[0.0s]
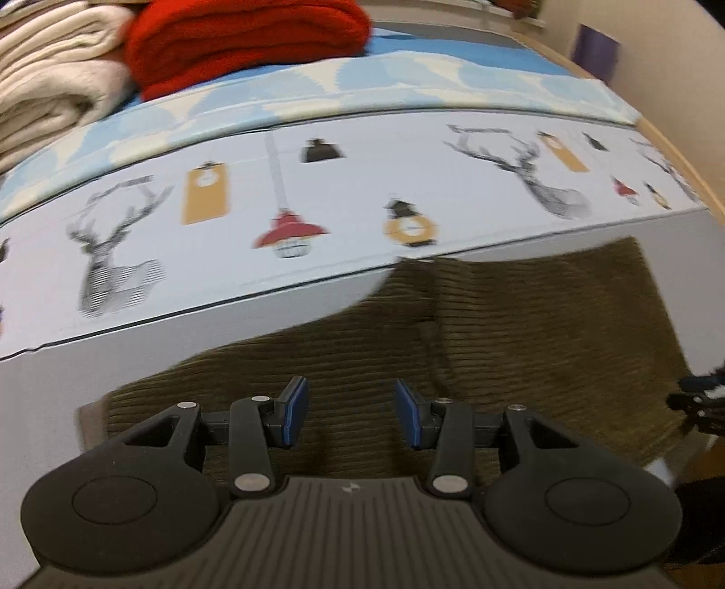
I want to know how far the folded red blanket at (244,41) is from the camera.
0.55 m

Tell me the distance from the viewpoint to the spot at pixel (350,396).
0.25 m

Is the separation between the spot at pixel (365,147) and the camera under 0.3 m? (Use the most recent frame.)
no

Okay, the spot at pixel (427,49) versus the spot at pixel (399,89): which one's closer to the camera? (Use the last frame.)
the spot at pixel (399,89)

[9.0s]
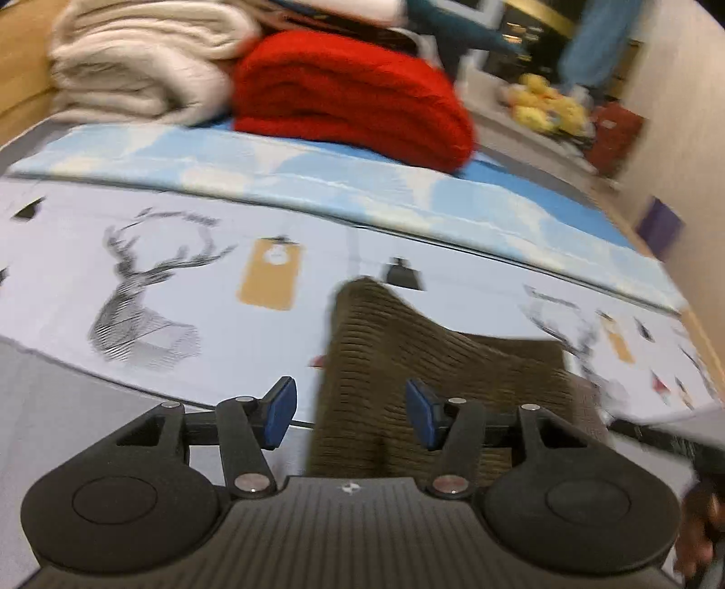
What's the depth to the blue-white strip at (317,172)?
0.59 m

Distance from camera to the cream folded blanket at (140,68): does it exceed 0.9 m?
no

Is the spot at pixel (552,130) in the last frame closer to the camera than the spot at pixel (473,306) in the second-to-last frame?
no

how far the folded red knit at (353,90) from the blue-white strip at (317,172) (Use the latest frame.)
0.20 m

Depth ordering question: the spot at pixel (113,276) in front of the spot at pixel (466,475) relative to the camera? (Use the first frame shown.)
no

